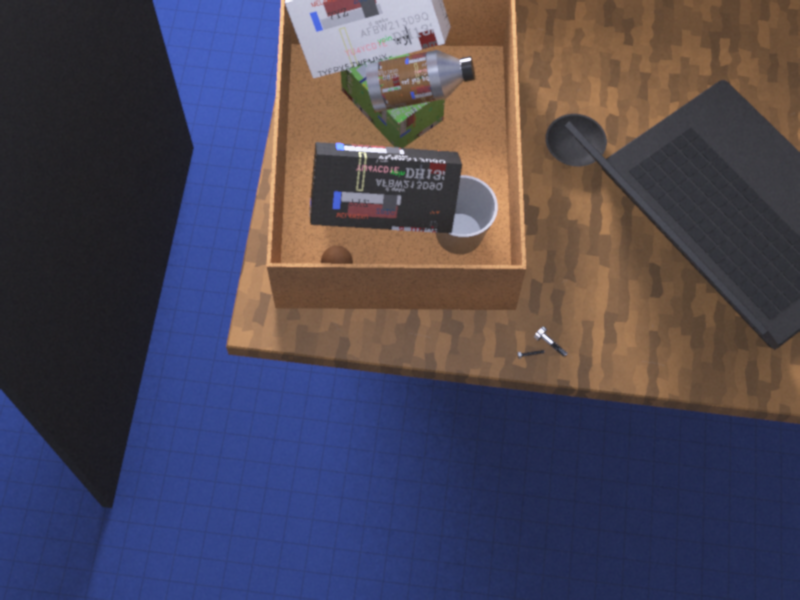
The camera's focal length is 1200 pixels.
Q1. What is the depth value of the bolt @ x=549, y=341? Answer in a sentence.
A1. It's roughly 4.8 ft from the lens.

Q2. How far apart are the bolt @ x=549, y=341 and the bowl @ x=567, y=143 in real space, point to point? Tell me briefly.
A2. Approximately 1.0 ft.

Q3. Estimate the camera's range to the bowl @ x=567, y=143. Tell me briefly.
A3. Somewhere near 5.2 ft.

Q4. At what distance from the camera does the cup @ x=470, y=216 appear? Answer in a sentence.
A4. I'd estimate 5.1 ft.

